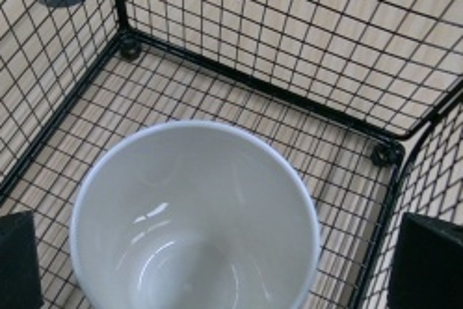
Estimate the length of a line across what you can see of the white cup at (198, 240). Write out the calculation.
Real size ≈ 7.1 cm
Opposite edges: (69, 240), (320, 240)
Apparent size = 320 − 69 = 251 px
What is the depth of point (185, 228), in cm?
20.3
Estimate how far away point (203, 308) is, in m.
0.206
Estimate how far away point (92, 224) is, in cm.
13.1
